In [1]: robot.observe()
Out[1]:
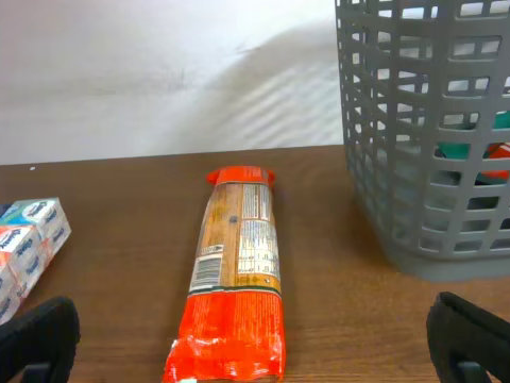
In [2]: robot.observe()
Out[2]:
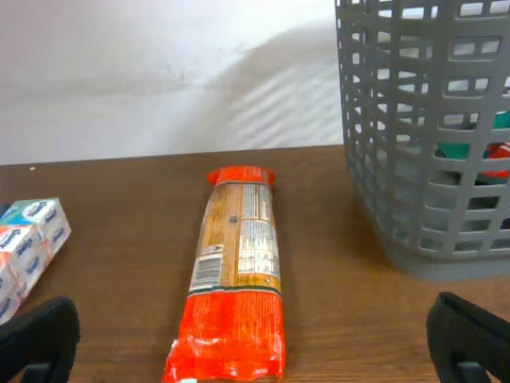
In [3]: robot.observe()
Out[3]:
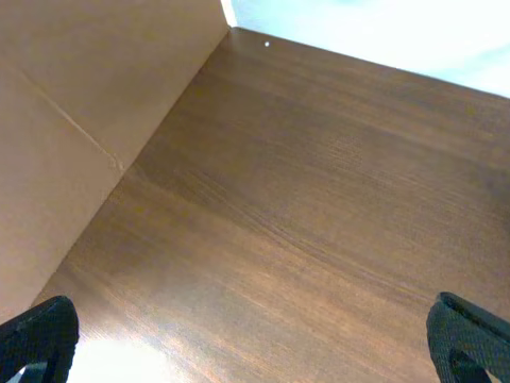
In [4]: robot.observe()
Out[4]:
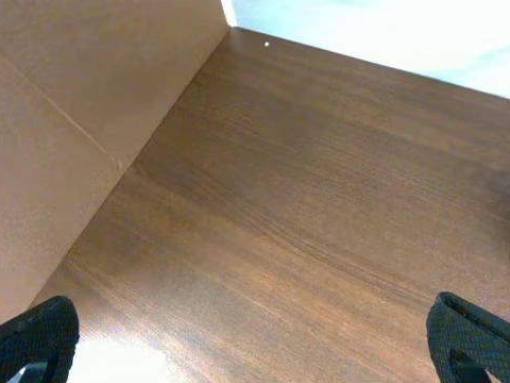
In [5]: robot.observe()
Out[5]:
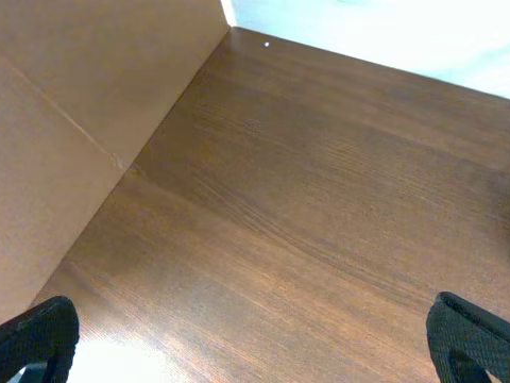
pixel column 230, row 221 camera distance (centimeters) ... 61.5
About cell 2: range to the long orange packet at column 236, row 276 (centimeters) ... 30.0
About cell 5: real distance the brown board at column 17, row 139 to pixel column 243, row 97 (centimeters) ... 41.1
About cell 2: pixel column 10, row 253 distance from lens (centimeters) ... 31.6
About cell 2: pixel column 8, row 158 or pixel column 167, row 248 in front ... pixel column 167, row 248
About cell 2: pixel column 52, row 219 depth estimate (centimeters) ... 38.4
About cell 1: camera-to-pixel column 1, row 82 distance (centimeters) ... 58.0
